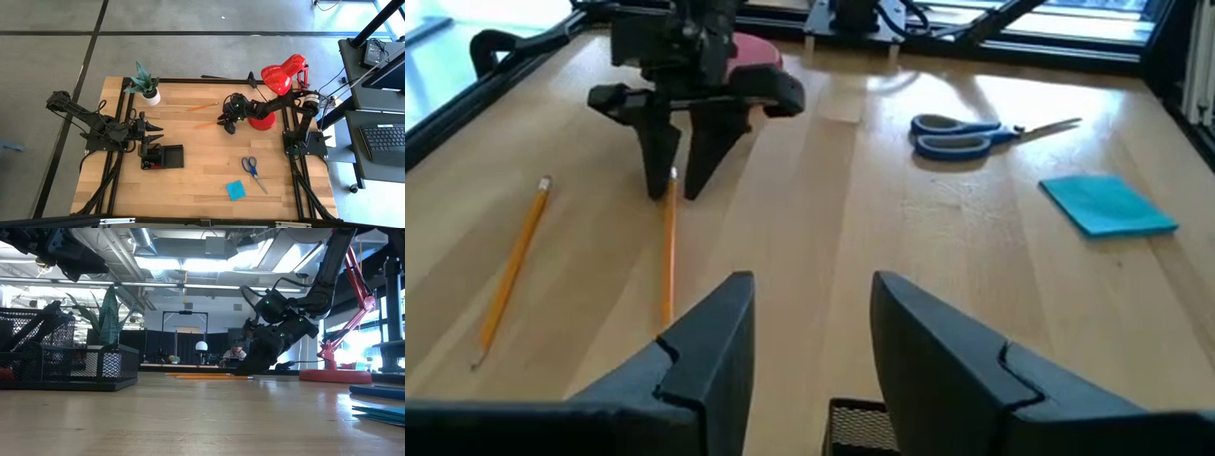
Which way must you shift to be aligned with the pencil at (669, 261): left or right? Format: JSON
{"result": "left"}
How much approach distance remains between the fingertips and the pencil at (669, 261), in m? Format: JSON
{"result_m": 0.266}
